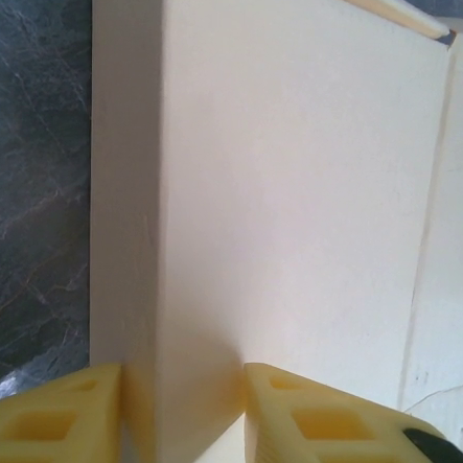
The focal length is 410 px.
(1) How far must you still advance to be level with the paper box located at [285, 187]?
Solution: 1.1 inches.
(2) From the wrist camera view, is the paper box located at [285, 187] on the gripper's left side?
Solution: No.
